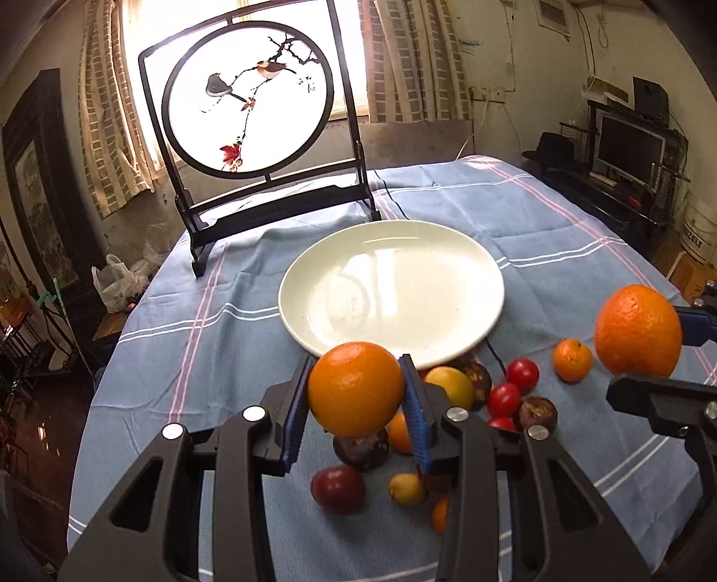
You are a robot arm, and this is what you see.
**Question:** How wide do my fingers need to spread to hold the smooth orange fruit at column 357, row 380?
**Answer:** Looks like 1.4 in.

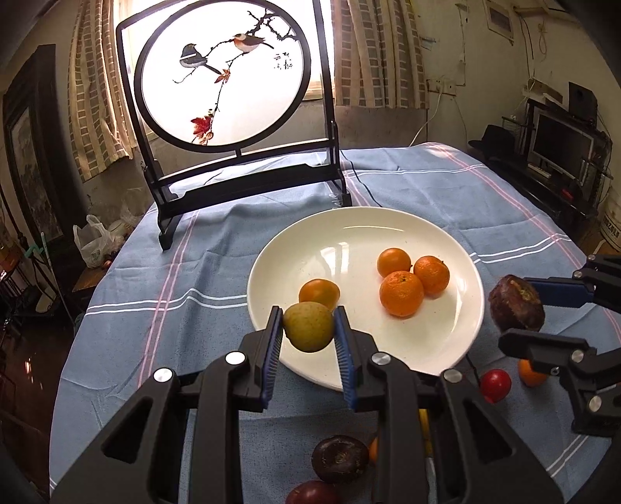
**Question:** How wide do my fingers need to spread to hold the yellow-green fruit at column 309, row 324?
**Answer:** Looks like 0.9 in.

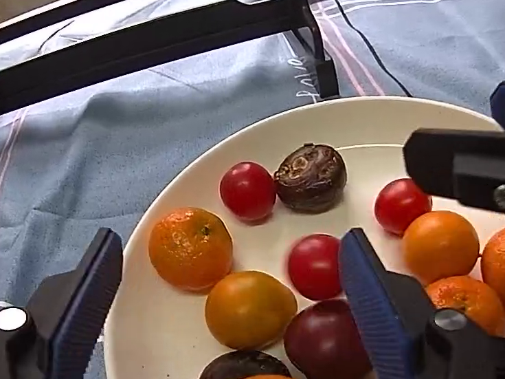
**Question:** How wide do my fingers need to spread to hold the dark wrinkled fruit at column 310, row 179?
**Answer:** Looks like 1.6 in.

